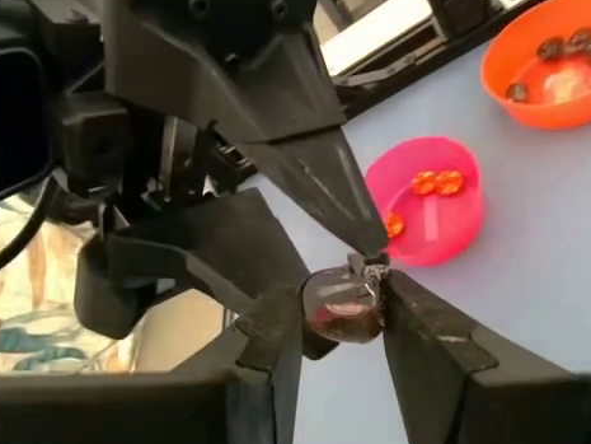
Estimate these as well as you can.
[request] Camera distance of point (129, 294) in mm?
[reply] It's about 159 mm away.
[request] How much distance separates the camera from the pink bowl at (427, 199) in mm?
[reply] Depth: 385 mm.
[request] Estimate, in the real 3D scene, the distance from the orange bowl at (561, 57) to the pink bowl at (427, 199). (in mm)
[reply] Close to 170 mm.
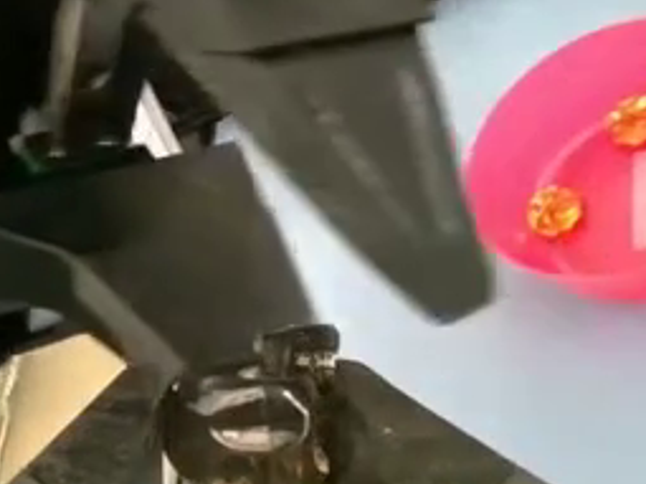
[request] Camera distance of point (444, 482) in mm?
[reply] It's about 72 mm away.
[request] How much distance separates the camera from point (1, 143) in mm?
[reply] Depth: 140 mm.
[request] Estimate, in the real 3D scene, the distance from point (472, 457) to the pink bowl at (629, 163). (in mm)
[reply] Close to 336 mm.
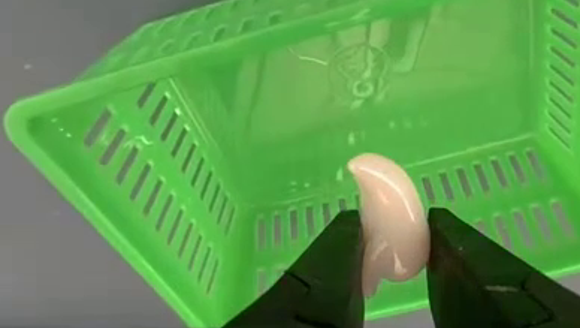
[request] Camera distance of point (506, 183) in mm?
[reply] It's about 175 mm away.
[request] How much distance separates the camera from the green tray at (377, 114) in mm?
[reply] Depth: 173 mm.
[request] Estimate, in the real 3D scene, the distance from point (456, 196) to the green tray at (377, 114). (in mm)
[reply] Close to 44 mm.
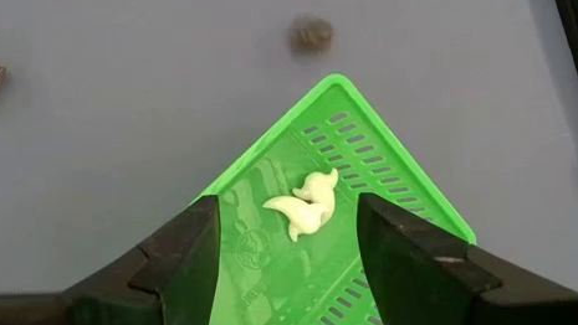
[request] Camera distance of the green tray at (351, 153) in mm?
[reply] It's about 211 mm away.
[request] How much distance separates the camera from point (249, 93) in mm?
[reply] Depth: 223 mm.
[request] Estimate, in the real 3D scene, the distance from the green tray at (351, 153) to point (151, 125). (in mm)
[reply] Close to 103 mm.
